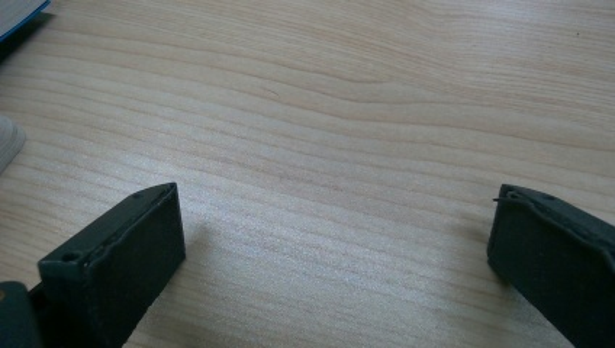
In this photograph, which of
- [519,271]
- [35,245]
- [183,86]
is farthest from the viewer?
[183,86]

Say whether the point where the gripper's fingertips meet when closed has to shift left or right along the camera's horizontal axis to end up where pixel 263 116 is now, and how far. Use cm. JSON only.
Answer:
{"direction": "left", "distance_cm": 2.5}

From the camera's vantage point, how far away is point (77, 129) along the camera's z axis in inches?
4.63

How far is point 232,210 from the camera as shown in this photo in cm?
10.3

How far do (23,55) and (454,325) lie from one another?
0.194 metres

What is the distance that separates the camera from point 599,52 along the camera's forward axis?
0.436 feet

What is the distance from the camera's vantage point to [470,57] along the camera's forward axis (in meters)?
0.133

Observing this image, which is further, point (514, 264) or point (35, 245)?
point (35, 245)

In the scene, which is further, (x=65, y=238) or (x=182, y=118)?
(x=182, y=118)

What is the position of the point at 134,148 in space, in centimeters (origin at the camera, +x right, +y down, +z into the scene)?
(-6.2, -1.0, 11.4)

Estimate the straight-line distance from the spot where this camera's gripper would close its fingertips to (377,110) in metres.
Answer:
0.039

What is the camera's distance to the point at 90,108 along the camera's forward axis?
12.2 centimetres

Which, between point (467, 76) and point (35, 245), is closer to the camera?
point (35, 245)

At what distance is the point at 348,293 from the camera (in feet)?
0.301

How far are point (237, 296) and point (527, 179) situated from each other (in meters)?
0.104

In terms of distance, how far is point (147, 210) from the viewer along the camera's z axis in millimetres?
71

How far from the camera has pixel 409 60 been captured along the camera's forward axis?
133mm

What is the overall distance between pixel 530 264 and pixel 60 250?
97 millimetres

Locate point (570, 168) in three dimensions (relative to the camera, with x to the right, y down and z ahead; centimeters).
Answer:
(9.3, -0.2, 10.9)

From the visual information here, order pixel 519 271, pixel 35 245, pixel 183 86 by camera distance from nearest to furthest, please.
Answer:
pixel 519 271 → pixel 35 245 → pixel 183 86

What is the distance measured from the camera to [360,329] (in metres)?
0.088

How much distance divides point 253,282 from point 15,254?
0.075 m

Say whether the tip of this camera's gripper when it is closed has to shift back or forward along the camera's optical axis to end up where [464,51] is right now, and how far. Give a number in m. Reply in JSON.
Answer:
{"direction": "forward", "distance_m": 0.022}

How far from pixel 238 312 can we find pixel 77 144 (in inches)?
3.38

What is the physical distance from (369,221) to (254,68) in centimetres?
7.8

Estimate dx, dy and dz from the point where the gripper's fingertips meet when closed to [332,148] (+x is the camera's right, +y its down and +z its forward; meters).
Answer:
(0.001, -0.018, 0.001)

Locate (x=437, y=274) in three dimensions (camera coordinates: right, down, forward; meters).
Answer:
(0.039, 0.030, 0.094)
